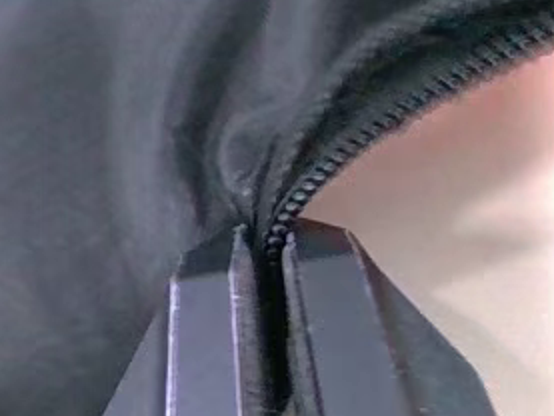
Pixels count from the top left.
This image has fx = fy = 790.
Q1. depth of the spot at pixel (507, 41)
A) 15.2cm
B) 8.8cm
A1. B

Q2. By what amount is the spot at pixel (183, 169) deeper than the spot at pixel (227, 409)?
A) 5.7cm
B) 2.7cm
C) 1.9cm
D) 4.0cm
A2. D

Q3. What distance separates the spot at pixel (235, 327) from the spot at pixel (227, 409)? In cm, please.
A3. 1.0cm

